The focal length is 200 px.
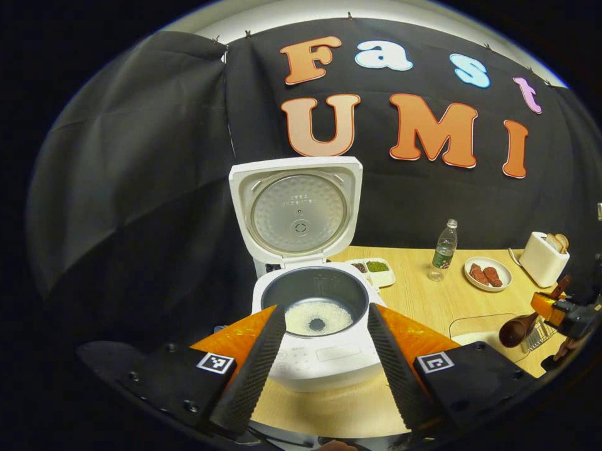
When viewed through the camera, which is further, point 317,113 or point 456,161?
point 317,113

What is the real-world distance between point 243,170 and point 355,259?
563mm

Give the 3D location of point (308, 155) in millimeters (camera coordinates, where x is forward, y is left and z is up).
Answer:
(833, -25, 349)

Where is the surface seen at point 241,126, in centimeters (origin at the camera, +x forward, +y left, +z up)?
(86.0, 30.9, 55.4)

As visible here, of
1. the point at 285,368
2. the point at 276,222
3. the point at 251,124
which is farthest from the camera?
the point at 251,124

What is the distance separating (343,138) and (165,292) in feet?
3.15

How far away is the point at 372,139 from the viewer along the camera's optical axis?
66.5 cm

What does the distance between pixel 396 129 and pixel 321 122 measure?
30.7cm

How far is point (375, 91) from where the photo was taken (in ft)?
1.83

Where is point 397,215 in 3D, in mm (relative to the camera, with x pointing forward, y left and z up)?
(760, -396, 51)

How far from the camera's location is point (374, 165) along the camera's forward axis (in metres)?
0.71

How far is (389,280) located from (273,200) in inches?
17.56

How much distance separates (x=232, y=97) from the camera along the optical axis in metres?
0.78

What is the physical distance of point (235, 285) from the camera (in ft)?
3.49

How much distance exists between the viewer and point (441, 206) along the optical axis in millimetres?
653

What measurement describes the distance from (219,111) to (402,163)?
872mm

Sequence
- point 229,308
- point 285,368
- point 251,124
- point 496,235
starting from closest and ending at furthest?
point 285,368 < point 496,235 < point 251,124 < point 229,308

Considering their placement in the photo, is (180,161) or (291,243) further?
(180,161)

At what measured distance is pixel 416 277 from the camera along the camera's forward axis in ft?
1.83

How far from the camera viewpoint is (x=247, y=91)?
76.7 cm

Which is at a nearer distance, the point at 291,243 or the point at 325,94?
the point at 291,243

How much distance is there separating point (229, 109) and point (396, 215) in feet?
3.26

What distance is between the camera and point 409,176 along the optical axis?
0.67 meters
